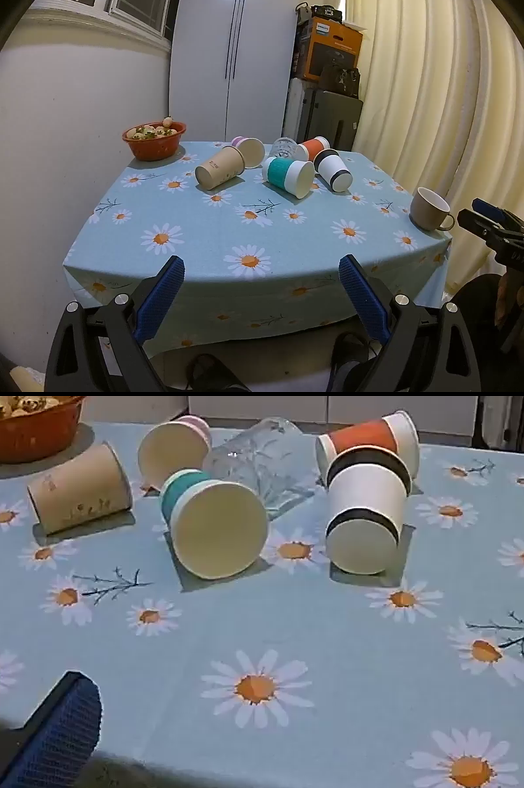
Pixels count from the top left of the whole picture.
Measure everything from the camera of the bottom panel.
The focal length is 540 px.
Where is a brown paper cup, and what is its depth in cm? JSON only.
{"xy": [80, 490], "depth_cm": 45.1}
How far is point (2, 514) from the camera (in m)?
0.50
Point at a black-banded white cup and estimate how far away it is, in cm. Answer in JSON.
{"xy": [365, 510], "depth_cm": 39.5}
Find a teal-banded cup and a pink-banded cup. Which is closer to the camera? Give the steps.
Teal-banded cup: pixel (214, 523), depth ≈ 39.2 cm
Pink-banded cup: pixel (175, 448), depth ≈ 51.4 cm
Compare the depths: 39.2 < 51.4
Closer to the camera: teal-banded cup
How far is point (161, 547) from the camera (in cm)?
44.8
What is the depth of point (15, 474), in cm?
58.1
